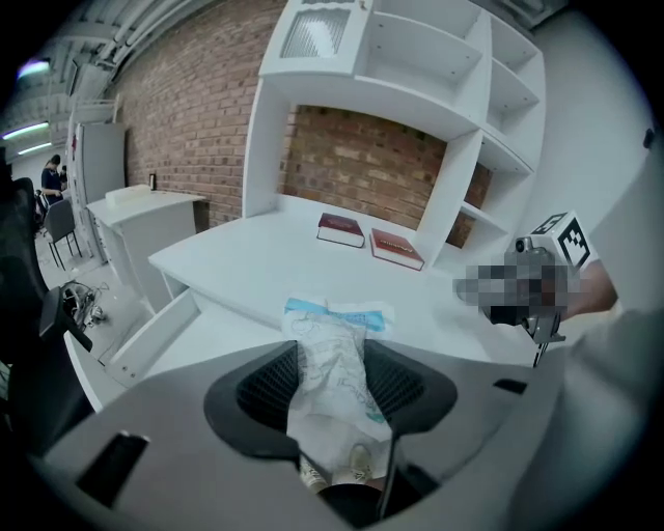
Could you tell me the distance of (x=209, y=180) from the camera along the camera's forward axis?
78.0cm

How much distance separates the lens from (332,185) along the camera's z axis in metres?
0.713

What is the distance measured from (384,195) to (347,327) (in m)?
0.742

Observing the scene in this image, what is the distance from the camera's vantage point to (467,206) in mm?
385

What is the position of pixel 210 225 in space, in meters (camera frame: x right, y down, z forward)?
(-0.852, -0.280, 0.924)

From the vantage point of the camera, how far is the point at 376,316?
0.379 ft

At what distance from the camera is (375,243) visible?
503mm

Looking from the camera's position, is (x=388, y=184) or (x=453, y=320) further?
(x=388, y=184)

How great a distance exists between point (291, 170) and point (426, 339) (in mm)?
854

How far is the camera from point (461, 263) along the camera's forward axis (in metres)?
0.637

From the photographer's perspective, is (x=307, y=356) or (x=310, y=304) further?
(x=310, y=304)

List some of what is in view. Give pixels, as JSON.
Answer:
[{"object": "desk drawer", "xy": [171, 335]}]

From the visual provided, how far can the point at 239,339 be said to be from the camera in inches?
13.53

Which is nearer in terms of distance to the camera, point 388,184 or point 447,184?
point 447,184

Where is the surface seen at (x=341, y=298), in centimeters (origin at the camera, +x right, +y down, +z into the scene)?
(1.9, 6.1, 28.5)

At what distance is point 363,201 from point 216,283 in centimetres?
69.7

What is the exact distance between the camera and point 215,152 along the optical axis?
0.692 meters

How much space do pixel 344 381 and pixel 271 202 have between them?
76.0 cm
